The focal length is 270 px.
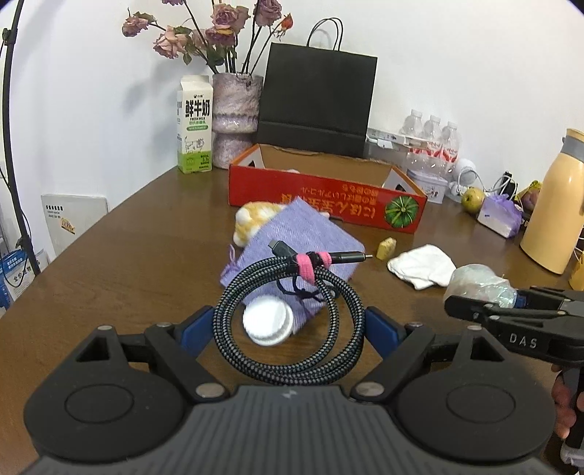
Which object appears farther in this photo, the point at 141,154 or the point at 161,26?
the point at 141,154

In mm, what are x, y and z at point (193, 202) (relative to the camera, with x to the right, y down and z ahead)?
(-167, -71, 447)

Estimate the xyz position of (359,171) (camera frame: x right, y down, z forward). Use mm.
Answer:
(161, -170, 610)

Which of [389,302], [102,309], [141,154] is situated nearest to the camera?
[102,309]

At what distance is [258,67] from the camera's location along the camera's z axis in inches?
24.38

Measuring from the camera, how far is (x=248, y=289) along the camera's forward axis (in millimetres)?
159

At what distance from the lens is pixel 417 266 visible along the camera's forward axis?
322 millimetres

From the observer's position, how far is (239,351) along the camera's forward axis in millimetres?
126

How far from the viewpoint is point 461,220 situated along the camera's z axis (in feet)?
1.796

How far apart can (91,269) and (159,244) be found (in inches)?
3.82

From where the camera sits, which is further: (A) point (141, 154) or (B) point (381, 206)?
(A) point (141, 154)

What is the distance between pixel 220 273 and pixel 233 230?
10.1cm

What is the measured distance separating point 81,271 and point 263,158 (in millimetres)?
471

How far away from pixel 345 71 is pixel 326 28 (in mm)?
185

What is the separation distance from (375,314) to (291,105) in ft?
1.852

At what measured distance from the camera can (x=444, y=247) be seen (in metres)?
0.409

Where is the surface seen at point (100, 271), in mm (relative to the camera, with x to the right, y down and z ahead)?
(-218, 32, 256)

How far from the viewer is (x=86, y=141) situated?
27.67 inches

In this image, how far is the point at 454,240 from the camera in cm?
44.1

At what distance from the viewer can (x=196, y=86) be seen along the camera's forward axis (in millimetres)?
513

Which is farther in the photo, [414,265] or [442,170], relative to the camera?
[442,170]

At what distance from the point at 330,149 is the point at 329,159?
26 mm

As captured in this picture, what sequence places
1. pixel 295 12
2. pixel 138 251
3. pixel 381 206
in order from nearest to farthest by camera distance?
pixel 138 251
pixel 381 206
pixel 295 12
